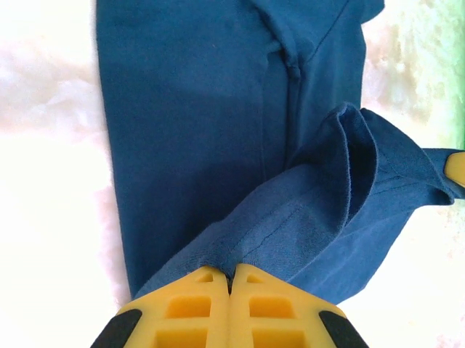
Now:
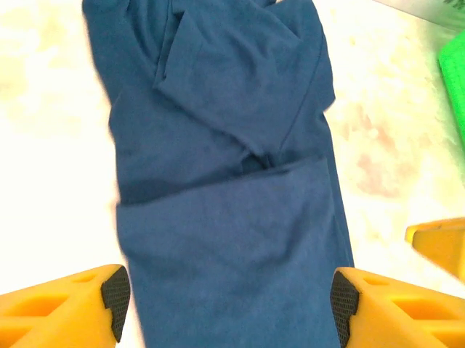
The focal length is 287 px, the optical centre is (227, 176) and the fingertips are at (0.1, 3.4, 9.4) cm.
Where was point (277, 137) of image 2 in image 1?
[315, 35]
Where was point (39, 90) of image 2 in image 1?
out of view
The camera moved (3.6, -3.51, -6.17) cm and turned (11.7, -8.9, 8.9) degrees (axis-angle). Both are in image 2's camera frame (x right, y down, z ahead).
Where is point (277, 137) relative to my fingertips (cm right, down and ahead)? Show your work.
Same point in image 1: (315, 35)
Lens distortion: small
Without the rotation = (315, 35) rotated by (-11.7, 8.9, -8.9) degrees = (339, 82)
Parallax in x = 339 - 277 = 62 px
Pixels from centre = 339 - 227 = 112 px
Depth = (focal length * move right - pixels from centre * move ahead) / parallax = (287 * 3.6 - 112 * (-6.17)) / 62 = (1033.2 - (-691.04)) / 62 = 1724.24 / 62 = 27.8 cm
Right of the camera = (x - centre x) * depth / focal length = (277 - 227) * 27.8 / 287 = 4.8 cm
Down from the camera = (y - centre y) * depth / focal length = (137 - 176) * 27.8 / 287 = -3.8 cm
From the fingertips = (right, down, depth) - fingertips = (4.8, -3.8, 27.8) - (0.1, 3.4, 9.4) = (4.7, -7.2, 18.4) cm
Would the fingertips close on that exact spot? no
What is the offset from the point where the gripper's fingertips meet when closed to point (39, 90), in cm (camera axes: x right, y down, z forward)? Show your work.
Same point in image 1: out of view, so can't triangulate
Depth ≈ 22.0 cm
Right of the camera ≈ -14.6 cm
Down from the camera ≈ -6.7 cm
From the fingertips = (right, down, depth) - fingertips = (-14.6, -6.7, 22.0) - (0.1, 3.4, 9.4) = (-14.7, -10.1, 12.6) cm
Would the fingertips close on that exact spot? no
